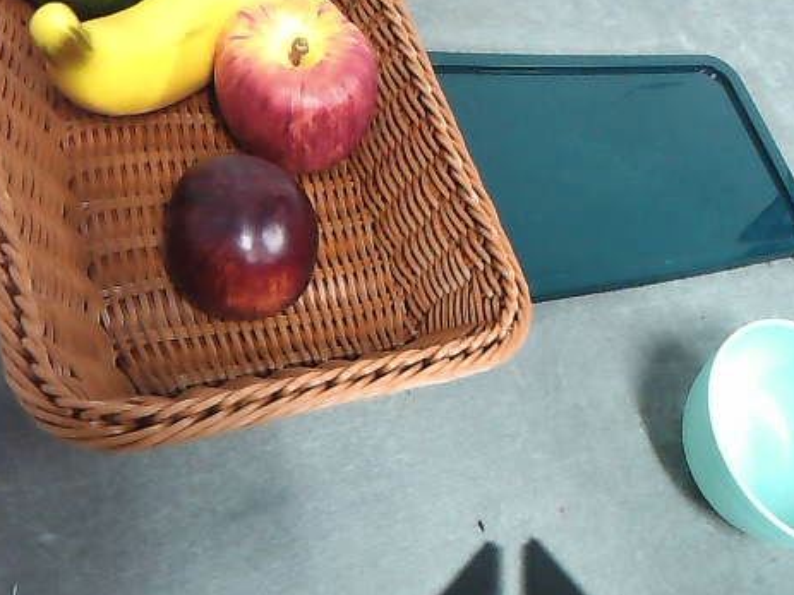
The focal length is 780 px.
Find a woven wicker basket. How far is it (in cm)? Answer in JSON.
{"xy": [450, 256], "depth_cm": 35.9}
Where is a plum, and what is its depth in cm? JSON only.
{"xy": [242, 235], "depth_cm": 29.3}
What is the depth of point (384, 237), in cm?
38.5
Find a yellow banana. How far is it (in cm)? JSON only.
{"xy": [158, 42], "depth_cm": 32.7}
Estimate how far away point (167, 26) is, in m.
0.33
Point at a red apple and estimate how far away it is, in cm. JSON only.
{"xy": [295, 78], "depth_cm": 32.5}
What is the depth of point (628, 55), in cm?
53.9
